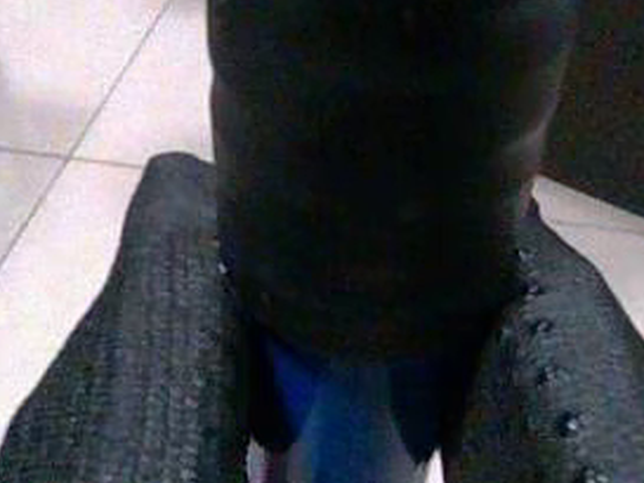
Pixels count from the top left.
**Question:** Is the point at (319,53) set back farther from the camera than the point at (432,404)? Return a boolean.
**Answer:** false

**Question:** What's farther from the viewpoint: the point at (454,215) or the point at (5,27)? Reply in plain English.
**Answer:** The point at (5,27), it's more distant.

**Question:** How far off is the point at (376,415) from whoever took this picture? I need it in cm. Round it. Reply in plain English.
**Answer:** The depth is 8 cm.

